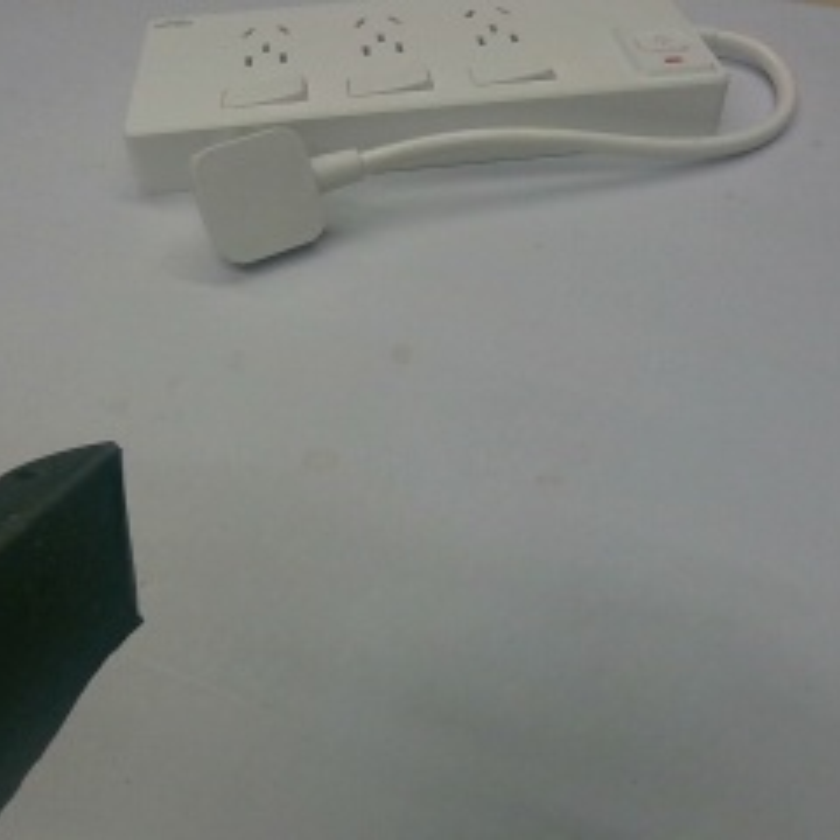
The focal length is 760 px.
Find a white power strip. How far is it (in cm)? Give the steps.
Pixel: (306, 96)
Edges: (127, 146), (793, 89)
Size in the image = sqrt((793 - 127)^2 + (146 - 89)^2) = 668 px
Physical size: about 25.0 cm
Depth = focal length * physical size / size in the image = 760 * 25.0 / 668 = 28.4 cm
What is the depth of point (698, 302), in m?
0.231
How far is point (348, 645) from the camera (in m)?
0.166
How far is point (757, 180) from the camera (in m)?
0.269
